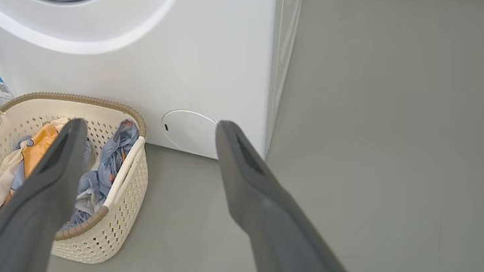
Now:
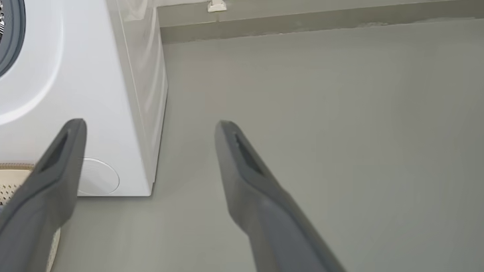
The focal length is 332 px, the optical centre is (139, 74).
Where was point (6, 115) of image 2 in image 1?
[105, 42]
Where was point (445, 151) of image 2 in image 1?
out of view
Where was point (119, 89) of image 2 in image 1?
[265, 29]
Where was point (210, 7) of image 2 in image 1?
out of view
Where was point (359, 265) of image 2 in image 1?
out of view
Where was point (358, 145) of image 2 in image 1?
out of view
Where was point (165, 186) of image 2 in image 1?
[285, 158]
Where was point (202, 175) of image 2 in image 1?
[338, 155]
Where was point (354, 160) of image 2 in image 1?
out of view
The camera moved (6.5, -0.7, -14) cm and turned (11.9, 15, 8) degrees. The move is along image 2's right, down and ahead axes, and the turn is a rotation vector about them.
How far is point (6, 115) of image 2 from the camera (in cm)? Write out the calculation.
Same point in image 1: (105, 42)
Lens distortion: small
Without the rotation = (105, 42) rotated by (-11.9, -15, -8) degrees = (13, 123)
Parallax in y = 123 - 115 = 8 px, too small to triangulate
Depth by eye ~ 59.3 cm
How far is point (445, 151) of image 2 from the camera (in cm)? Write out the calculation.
Same point in image 1: out of view, so can't triangulate
Depth by eye ~ 63.8 cm
